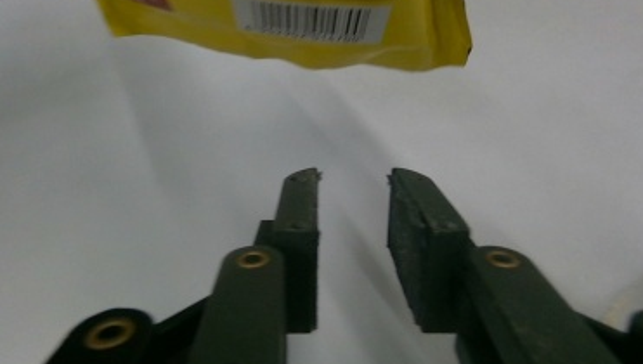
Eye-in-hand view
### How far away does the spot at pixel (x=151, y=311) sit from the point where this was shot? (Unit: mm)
139 mm.

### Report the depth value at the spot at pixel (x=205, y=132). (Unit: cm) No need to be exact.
19 cm.

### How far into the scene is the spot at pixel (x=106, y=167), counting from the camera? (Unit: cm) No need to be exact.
19 cm.

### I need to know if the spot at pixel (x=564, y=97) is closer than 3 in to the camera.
No.

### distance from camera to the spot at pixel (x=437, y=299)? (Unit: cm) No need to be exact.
8 cm.

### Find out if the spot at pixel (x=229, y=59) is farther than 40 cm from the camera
No.

